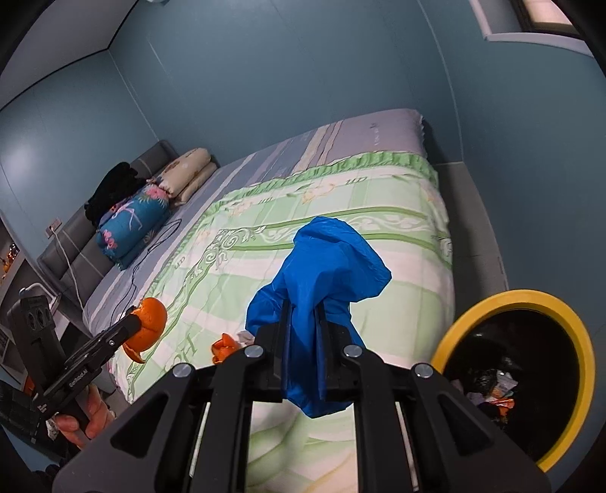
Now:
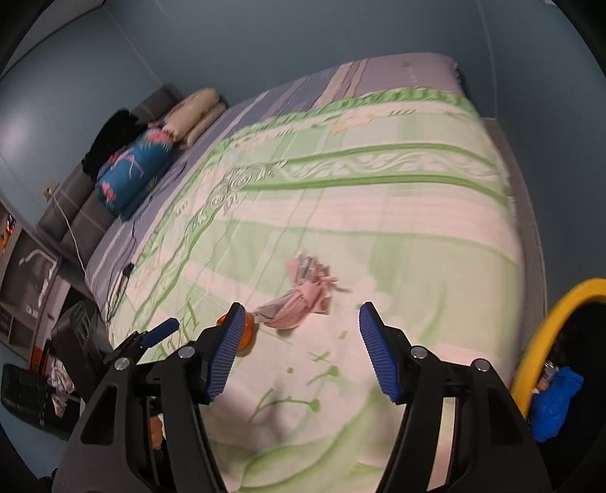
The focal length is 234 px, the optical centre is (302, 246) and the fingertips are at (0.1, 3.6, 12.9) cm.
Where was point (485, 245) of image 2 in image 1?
[403, 282]
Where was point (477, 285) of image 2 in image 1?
[394, 310]
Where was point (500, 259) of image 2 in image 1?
[418, 291]
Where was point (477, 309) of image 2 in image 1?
[393, 327]
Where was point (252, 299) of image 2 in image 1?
[238, 331]
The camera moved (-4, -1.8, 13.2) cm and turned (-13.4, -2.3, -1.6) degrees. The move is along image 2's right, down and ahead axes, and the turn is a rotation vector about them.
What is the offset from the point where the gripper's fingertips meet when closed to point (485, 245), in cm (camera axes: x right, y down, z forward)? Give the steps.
Match in image 1: (403, 282)
Lens distortion: too large to triangulate
Depth ≈ 21.3 cm
Right of the camera ≈ 21.6 cm
Down from the camera ≈ 0.0 cm
From the fingertips = (right, down, depth) − fingertips = (21.6, 0.0, 21.3) − (0.1, 3.6, 12.9) = (21.5, -3.6, 8.4) cm
Between the fingers? no
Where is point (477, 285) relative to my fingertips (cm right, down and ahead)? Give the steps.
Match in image 1: (394, 310)
Lens distortion: too large to triangulate
Depth ≈ 19.6 cm
Right of the camera ≈ 18.8 cm
Down from the camera ≈ 4.2 cm
From the fingertips = (right, down, depth) − fingertips = (18.8, 4.2, 19.6) − (0.1, 3.6, 12.9) = (18.7, 0.6, 6.7) cm
Between the fingers? no
